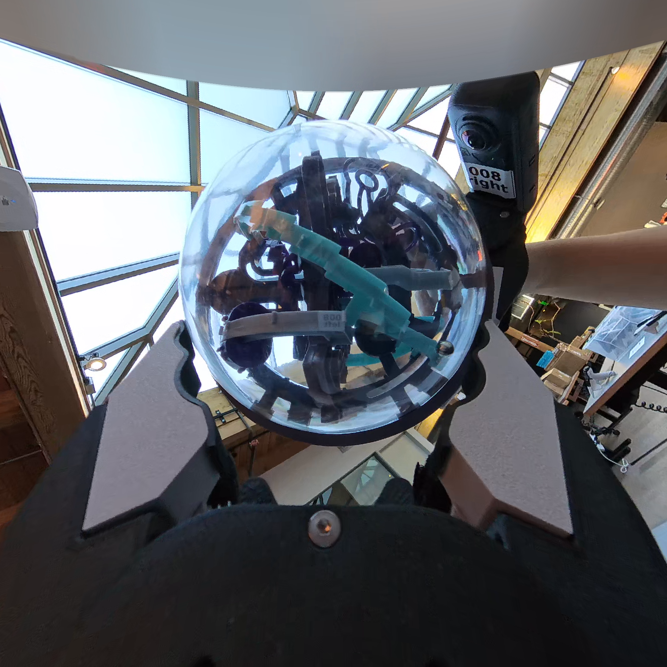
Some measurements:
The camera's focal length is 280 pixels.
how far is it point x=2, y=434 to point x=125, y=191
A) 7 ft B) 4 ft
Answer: A)
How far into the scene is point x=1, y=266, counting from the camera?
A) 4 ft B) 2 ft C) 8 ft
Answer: A)
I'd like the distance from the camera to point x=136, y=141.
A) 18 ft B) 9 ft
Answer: B)
